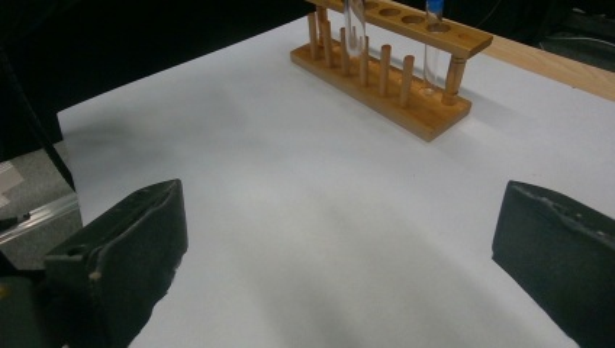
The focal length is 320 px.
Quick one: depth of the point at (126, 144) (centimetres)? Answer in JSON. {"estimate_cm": 36.4}
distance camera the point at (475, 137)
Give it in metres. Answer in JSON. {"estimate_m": 0.314}
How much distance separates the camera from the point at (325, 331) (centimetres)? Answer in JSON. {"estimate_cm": 20.8}
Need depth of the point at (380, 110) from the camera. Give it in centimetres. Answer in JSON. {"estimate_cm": 34.9}
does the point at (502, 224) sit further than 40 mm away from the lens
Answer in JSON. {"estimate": true}
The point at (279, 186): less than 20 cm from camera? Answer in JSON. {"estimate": false}
